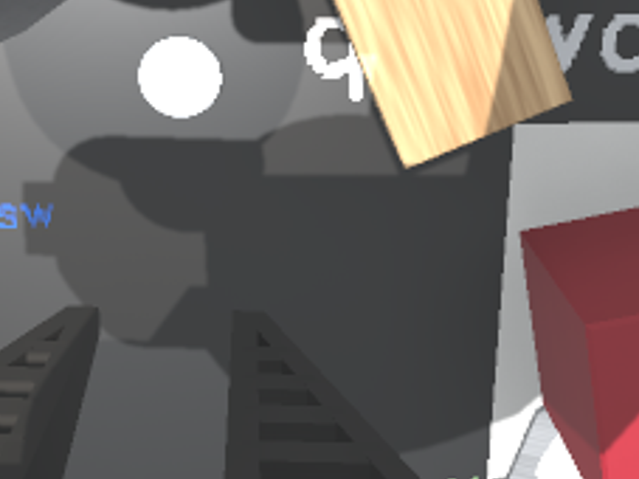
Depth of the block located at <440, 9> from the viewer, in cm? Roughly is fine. 18cm
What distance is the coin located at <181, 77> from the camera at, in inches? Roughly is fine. 8in
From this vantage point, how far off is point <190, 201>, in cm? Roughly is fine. 23cm
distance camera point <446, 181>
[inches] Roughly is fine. 9in
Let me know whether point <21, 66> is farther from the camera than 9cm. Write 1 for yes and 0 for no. 1
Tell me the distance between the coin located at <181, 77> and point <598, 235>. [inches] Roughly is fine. 4in
